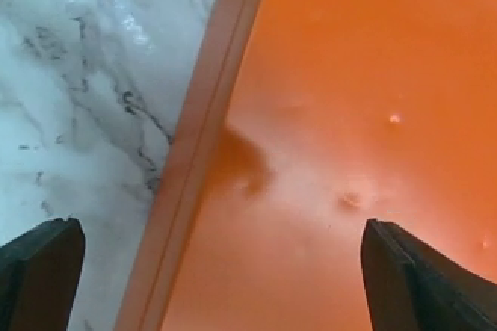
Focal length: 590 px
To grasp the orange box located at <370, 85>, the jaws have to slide right.
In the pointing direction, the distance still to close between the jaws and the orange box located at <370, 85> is 56 mm.
